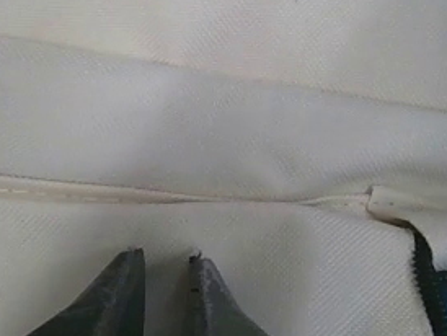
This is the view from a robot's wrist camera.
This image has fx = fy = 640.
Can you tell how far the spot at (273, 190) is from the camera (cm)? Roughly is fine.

Depth: 16 cm.

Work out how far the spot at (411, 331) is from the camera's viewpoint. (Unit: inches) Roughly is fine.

6 in, roughly.

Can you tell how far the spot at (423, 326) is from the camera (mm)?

Around 142 mm.

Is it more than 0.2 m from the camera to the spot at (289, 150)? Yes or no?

No

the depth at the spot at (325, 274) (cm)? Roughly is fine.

Estimated at 15 cm.

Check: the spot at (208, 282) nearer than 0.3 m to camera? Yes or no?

Yes

